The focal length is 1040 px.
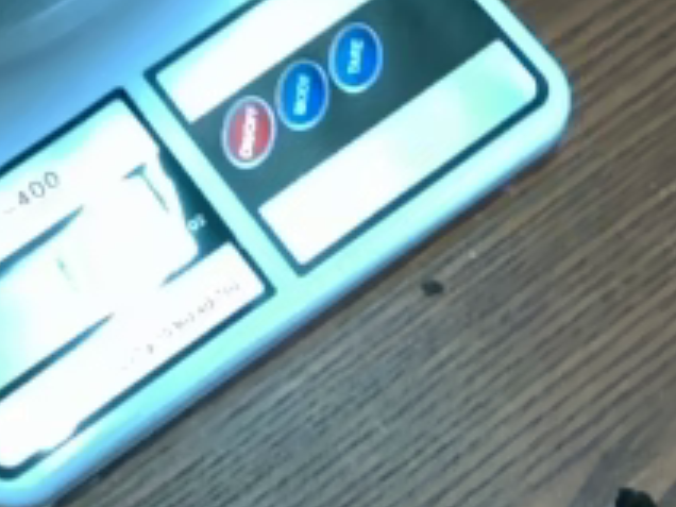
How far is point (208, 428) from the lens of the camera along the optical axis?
8.67 inches

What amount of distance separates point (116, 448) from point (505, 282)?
90 mm

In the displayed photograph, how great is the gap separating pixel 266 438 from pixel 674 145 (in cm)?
11.1

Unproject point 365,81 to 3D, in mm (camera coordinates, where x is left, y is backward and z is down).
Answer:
(-5, -229, -37)

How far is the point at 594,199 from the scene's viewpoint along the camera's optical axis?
243 millimetres

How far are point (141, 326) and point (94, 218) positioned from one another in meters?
0.03

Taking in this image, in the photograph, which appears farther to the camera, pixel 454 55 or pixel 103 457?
pixel 454 55

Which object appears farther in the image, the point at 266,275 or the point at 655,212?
the point at 655,212

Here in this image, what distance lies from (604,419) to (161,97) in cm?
11.2

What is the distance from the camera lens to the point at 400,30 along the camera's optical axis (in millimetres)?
232

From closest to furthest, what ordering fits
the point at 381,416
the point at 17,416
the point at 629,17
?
the point at 17,416 → the point at 381,416 → the point at 629,17

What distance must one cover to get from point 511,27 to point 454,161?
0.03m

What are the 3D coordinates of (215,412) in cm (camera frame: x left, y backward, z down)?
(2.6, -22.1, 3.4)

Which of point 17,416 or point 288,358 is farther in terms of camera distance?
point 288,358

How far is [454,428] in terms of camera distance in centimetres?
22.4

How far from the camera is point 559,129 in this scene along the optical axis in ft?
0.76

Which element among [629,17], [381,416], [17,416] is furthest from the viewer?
[629,17]

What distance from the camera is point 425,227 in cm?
22.3

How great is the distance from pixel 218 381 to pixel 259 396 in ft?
0.05

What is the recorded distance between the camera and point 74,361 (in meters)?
0.21

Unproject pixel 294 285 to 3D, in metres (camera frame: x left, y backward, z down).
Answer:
(0.010, -0.216, 0.006)

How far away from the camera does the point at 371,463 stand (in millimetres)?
220

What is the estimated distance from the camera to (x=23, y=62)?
220 mm
